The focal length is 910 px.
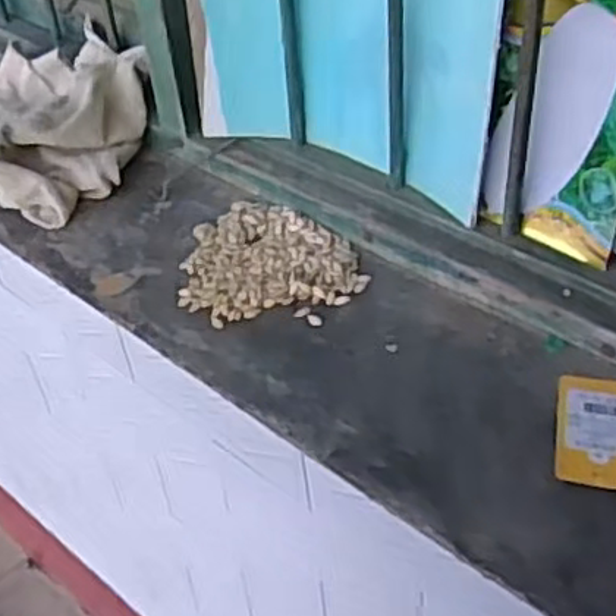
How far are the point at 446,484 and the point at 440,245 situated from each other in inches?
7.31

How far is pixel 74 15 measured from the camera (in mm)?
909

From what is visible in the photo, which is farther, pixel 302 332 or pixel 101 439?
pixel 101 439

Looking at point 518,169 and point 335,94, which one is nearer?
point 518,169

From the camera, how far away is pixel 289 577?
775 millimetres

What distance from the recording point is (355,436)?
23.95 inches

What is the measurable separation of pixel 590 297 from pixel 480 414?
11.1 centimetres

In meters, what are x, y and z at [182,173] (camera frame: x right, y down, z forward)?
(-0.114, -0.122, 0.808)

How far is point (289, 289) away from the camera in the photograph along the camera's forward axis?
0.697m

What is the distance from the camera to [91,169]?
2.577 feet

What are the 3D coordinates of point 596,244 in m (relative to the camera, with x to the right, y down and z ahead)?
(0.195, -0.045, 0.632)

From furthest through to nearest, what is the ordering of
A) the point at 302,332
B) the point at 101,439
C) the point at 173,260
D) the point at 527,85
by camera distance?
the point at 101,439 → the point at 173,260 → the point at 302,332 → the point at 527,85

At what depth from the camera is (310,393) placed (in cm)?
63.7

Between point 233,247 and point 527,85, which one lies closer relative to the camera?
point 527,85

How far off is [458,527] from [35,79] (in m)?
0.608

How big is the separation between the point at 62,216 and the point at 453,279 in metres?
0.345

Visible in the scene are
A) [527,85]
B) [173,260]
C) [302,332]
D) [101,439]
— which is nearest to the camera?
[527,85]

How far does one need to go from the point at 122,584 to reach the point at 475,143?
79.1 cm

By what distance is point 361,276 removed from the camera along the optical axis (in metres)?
0.703

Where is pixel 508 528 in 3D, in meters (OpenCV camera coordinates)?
(0.117, 0.129, 0.562)

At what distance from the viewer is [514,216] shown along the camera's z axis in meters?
0.660

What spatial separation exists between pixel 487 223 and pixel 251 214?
0.198 metres

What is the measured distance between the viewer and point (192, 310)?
2.296 feet
